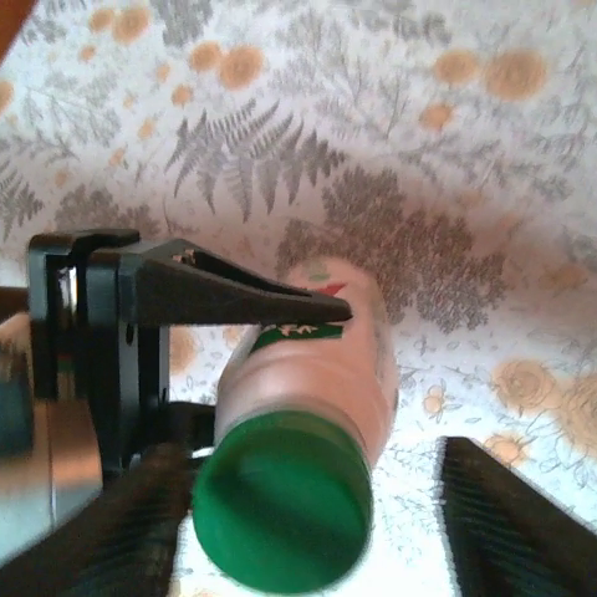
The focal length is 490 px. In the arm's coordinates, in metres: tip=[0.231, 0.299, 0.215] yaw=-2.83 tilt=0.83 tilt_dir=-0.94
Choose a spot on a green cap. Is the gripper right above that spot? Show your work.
Green cap: at (281, 498)
Going straight down, the gripper lands at: (317, 464)
Gap right in the picture ≈ -0.008 m
Gap up in the picture ≈ -0.007 m
Picture right, in the arm's axes = (cos(yaw), sin(yaw)) = (cos(-2.83), sin(-2.83)) = (-0.952, -0.307)
Picture up, in the arm's axes = (-sin(yaw), cos(yaw)) = (0.307, -0.952)
Move = gap right × picture right + gap up × picture up = -0.008 × (-0.952, -0.307) + (-0.007) × (0.307, -0.952) = (0.005, 0.009) m
Goal = tip + move = (0.231, 0.299) + (0.005, 0.009) = (0.236, 0.308) m
Distance to move = √(0.005² + 0.009²) = 0.010 m
Lined up (within 0.02 m)? 0.010 < 0.02, so yes
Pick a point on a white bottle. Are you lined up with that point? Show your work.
White bottle: at (306, 398)
Going straight down, the gripper lands at: (317, 464)
Gap right in the picture ≈ -0.009 m
Gap up in the picture ≈ 0.015 m
Picture right, in the arm's axes = (cos(yaw), sin(yaw)) = (cos(-2.83), sin(-2.83)) = (-0.952, -0.307)
Picture up, in the arm's axes = (-sin(yaw), cos(yaw)) = (0.307, -0.952)
Move = gap right × picture right + gap up × picture up = -0.009 × (-0.952, -0.307) + 0.015 × (0.307, -0.952) = (0.013, -0.012) m
Goal = tip + move = (0.231, 0.299) + (0.013, -0.012) = (0.244, 0.287) m
Distance to move = √(0.013² + (-0.012)²) = 0.018 m
Lined up (within 0.02 m)? 0.018 < 0.02, so yes
